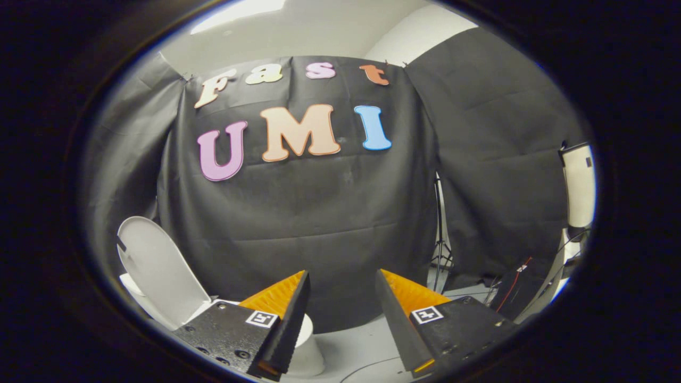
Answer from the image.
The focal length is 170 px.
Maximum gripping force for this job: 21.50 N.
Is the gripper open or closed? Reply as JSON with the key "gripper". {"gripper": "open"}
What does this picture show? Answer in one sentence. A fisheye view past two gripper fingers shows a black cloth backdrop with colourful letters on it and a raised white lid at the lower left.
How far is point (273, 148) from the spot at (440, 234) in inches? 45.8 inches
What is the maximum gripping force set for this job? 21.50 N
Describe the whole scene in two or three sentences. A round fisheye view shows a room hung with black cloth, with large colourful letters spelling "Fast UMI" on it. Two dark gripper fingers with orange inner parts and small black-and-white markers reach in from the bottom. A white object with a raised oval lid stands at the lower left, and cables and other equipment are at the right.
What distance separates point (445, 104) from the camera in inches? 35.8 inches
